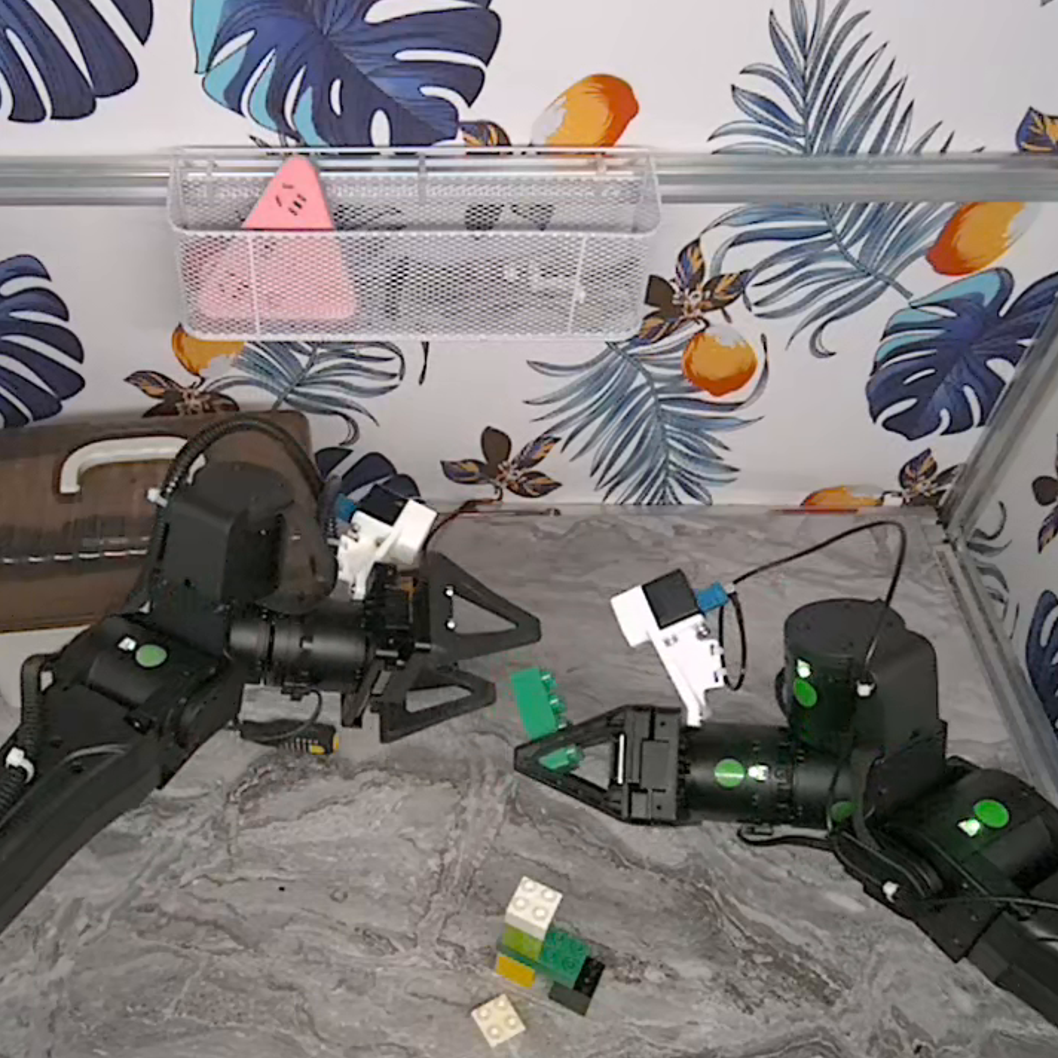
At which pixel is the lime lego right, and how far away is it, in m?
(563, 954), 0.854 m
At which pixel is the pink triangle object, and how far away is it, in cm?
(286, 253), 93.4 cm
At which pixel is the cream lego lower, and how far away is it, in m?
(498, 1021), 0.860 m
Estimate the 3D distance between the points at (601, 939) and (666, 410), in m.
0.56
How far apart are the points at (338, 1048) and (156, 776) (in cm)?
40.5
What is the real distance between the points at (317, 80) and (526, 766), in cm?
59.6
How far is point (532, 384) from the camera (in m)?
1.14
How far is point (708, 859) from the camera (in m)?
0.97
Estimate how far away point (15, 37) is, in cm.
87.4
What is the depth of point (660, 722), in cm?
59.9
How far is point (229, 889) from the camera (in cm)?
95.1
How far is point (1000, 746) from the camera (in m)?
1.04
